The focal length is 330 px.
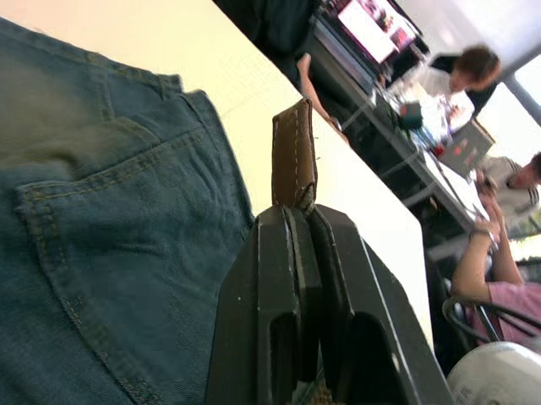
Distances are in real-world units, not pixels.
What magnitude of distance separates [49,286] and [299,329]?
18.2cm

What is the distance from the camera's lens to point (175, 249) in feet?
0.859

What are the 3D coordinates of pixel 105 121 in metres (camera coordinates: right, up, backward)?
(-0.129, 0.063, -0.263)

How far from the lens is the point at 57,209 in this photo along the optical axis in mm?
204

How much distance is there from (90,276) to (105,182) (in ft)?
0.219

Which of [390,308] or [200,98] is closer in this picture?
[390,308]

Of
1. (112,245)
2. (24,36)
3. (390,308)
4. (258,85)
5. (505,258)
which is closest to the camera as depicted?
(390,308)

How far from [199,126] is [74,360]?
0.766ft

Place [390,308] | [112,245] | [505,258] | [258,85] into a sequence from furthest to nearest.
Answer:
[505,258]
[258,85]
[112,245]
[390,308]

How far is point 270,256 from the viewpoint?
6.7cm

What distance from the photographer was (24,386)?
0.518ft

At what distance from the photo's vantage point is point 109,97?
292mm

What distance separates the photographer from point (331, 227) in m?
0.074

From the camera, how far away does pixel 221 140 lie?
0.359 metres

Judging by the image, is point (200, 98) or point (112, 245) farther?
point (200, 98)

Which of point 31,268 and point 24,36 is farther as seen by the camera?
point 24,36

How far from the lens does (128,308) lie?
21.4 cm

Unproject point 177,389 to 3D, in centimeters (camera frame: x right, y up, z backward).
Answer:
(-5.5, -11.6, -20.2)

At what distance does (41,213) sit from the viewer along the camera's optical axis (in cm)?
19.6

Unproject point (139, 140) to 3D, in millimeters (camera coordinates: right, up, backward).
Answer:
(-105, 49, -269)

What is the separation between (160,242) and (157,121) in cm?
11.2

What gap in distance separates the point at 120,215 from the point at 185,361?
0.109 m

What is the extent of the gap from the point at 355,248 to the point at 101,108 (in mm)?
267
